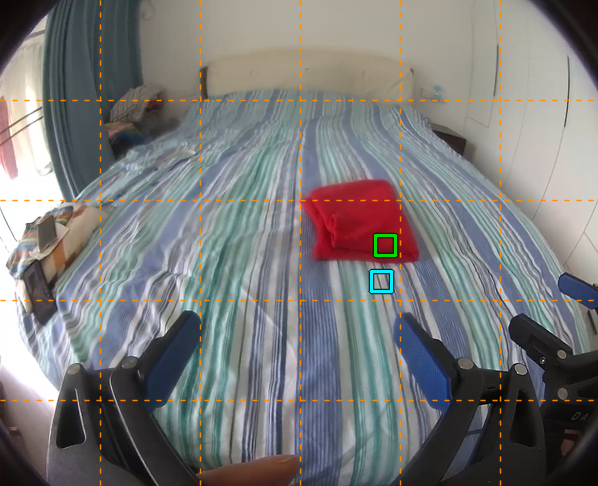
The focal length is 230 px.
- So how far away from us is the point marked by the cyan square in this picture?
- Its depth is about 13.4 in.
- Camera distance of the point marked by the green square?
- The camera is 15.0 in from the point marked by the green square.
